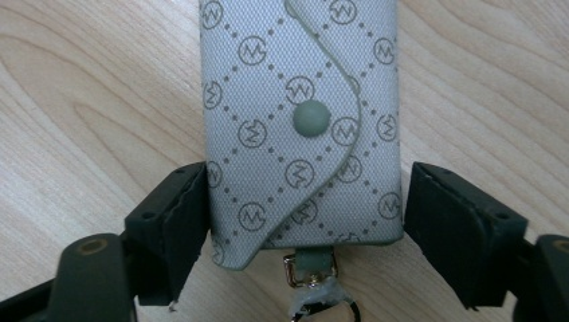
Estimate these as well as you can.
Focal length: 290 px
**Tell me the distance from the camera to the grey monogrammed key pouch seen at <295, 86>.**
0.074 metres

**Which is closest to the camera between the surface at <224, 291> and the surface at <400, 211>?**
the surface at <400, 211>

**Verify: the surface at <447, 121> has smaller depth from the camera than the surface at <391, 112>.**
nope

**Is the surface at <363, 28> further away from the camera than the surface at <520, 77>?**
nope

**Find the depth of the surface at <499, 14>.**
0.108 metres

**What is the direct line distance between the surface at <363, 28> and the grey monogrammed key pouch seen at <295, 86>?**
0.024 metres

